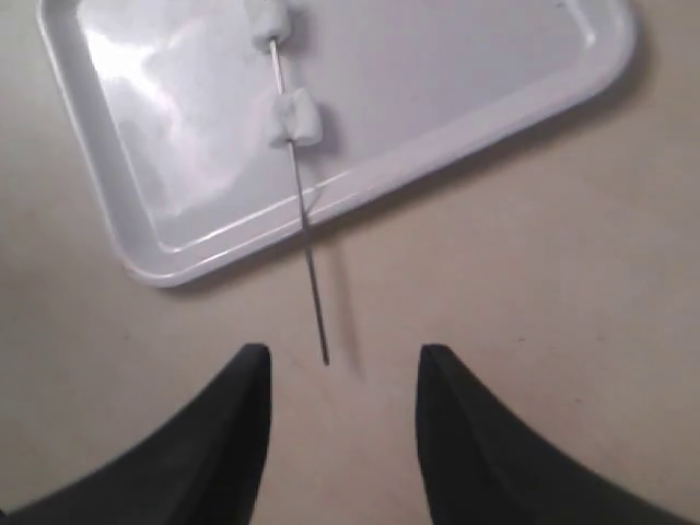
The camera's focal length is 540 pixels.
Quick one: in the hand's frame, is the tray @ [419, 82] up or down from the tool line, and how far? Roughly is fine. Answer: up 2 inches
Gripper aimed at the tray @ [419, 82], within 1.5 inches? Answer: no
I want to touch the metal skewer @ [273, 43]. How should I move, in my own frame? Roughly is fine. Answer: left 1 inch; up 3 inches; forward 7 inches
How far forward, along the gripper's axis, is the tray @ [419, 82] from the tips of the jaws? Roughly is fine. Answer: approx. 6 inches
